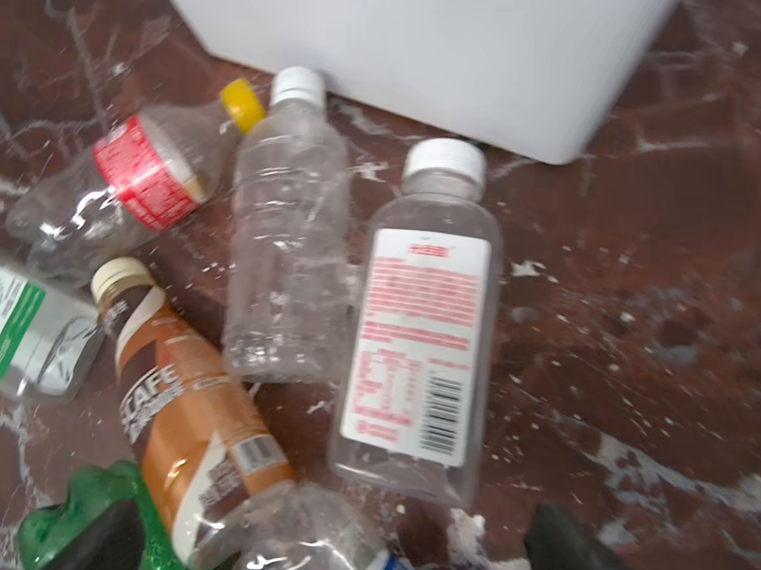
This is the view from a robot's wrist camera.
> If a flashlight at the white cap near (444, 152) were aimed straight at the brown bottle near (212, 460), which way across the photo would its beam point, right or left?
left
> Which side of the brown bottle near (212, 460) would you tap to send it away from the middle of the picture, left or right?
right
